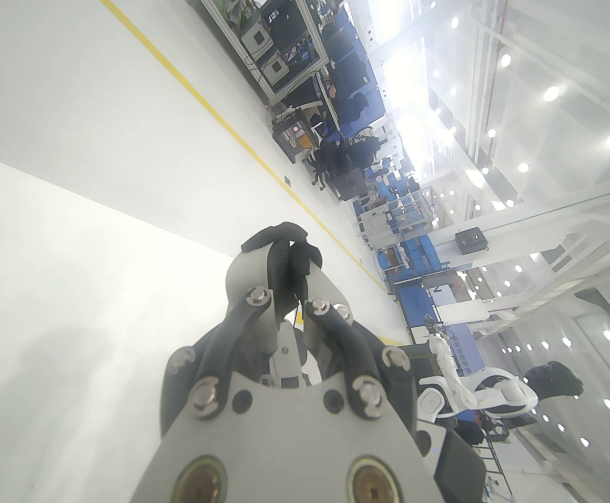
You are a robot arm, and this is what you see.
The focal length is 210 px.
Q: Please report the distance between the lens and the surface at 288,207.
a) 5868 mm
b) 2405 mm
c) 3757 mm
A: b
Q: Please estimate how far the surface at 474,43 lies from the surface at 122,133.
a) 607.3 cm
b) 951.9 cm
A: b
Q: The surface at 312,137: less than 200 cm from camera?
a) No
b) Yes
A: a
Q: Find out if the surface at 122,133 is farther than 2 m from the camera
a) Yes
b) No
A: b
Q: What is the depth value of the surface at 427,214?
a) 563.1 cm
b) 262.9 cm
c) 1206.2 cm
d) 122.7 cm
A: a
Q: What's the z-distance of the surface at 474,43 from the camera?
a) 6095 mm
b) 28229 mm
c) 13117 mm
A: a
